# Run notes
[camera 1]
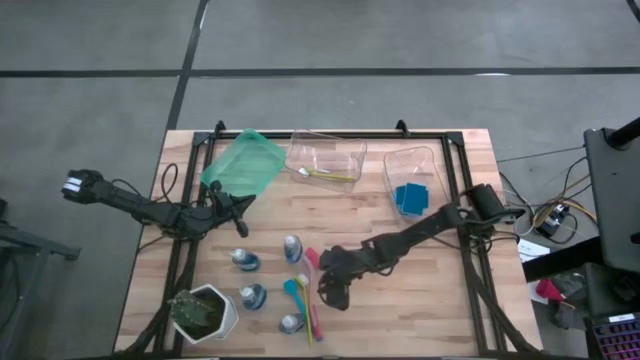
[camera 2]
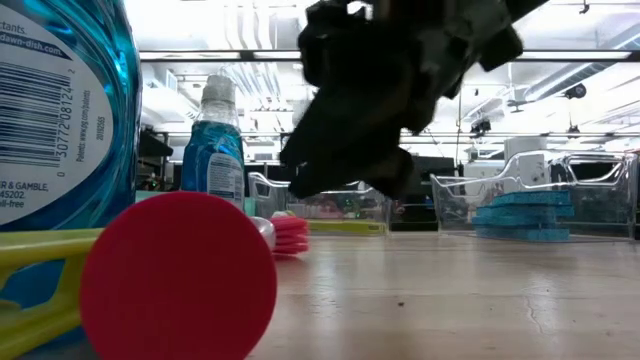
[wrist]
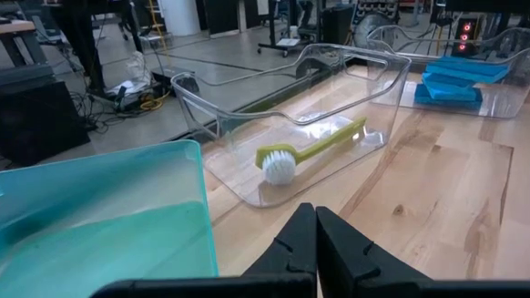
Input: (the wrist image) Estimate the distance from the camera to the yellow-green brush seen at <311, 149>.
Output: 0.348 meters
